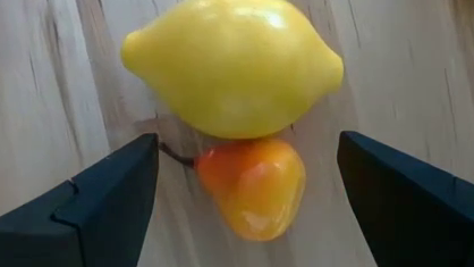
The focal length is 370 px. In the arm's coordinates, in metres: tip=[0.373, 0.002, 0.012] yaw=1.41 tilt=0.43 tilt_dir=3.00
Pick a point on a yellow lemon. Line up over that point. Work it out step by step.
Yellow lemon: at (231, 63)
Where the gripper would land: (256, 144)
Gap right in the image ~ -0.007 m
Gap up in the image ~ 0.023 m
Image right, in the arm's axes = (cos(yaw), sin(yaw)) = (cos(1.41), sin(1.41)) = (0.160, 0.987)
Image up, in the arm's axes = (-sin(yaw), cos(yaw)) = (-0.987, 0.160)
Move = gap right * image right + gap up * image up = -0.007 * (0.160, 0.987) + 0.023 * (-0.987, 0.160) = (-0.024, -0.003) m
Target = tip + move = (0.373, 0.002) + (-0.024, -0.003) = (0.349, -0.001) m
Distance to move = sqrt((-0.024)**2 + (-0.003)**2) = 0.024 m
Already lined up (within 0.02 m)? 0.024 >= 0.02, so no
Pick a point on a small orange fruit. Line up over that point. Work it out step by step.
Small orange fruit: at (250, 184)
Where the gripper would land: (256, 144)
Gap right in the image ~ -0.001 m
Gap up in the image ~ -0.011 m
Image right, in the arm's axes = (cos(yaw), sin(yaw)) = (cos(1.41), sin(1.41)) = (0.160, 0.987)
Image up, in the arm's axes = (-sin(yaw), cos(yaw)) = (-0.987, 0.160)
Move = gap right * image right + gap up * image up = -0.001 * (0.160, 0.987) + (-0.011) * (-0.987, 0.160) = (0.011, -0.003) m
Target = tip + move = (0.373, 0.002) + (0.011, -0.003) = (0.384, -0.001) m
Distance to move = sqrt(0.011**2 + (-0.003)**2) = 0.011 m
Already lined up (within 0.02 m)? 0.011 < 0.02, so yes
